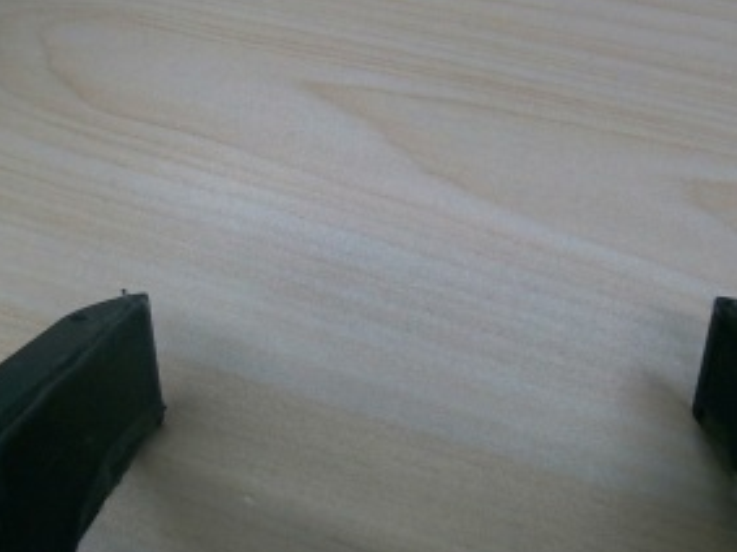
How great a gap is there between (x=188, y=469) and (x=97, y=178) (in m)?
0.066

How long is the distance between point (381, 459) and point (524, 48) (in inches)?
4.08

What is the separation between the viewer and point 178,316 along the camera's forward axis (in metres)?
0.106

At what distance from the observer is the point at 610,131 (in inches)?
4.93

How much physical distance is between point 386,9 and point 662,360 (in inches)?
4.20

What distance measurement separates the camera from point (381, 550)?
0.285 feet

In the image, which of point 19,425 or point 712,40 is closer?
point 19,425

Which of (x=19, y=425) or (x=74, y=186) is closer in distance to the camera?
(x=19, y=425)

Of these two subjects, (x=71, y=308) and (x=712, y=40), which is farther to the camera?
(x=712, y=40)

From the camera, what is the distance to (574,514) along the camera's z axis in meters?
0.089

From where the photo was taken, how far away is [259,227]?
115mm

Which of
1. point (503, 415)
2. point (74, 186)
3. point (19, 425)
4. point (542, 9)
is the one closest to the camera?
point (19, 425)

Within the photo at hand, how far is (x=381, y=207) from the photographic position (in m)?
0.117

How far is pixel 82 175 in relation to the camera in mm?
122

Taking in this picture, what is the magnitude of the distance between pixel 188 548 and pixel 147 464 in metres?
0.015

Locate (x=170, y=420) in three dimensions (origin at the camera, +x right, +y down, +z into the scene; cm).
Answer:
(-3.4, 2.5, 9.7)

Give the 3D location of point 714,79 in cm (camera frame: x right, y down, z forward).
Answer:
(8.2, -4.7, 13.2)

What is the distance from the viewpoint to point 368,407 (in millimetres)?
97

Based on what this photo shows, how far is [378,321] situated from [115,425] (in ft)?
0.160

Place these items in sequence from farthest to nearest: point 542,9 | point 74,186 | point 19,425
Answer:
point 542,9 → point 74,186 → point 19,425

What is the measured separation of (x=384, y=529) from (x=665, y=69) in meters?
0.122

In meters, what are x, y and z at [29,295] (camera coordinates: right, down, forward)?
(-0.065, 0.004, 0.109)

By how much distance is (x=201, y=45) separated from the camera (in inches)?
5.51
